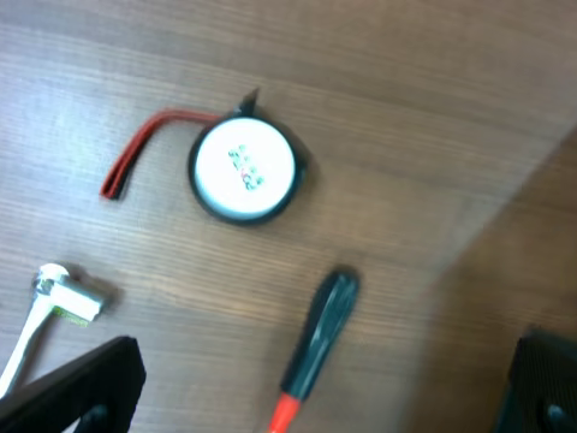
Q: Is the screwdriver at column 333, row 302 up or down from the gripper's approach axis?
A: The gripper should go down.
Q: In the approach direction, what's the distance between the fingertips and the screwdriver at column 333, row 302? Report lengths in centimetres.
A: Around 10 centimetres forward.
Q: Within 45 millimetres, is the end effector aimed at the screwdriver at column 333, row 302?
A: No.
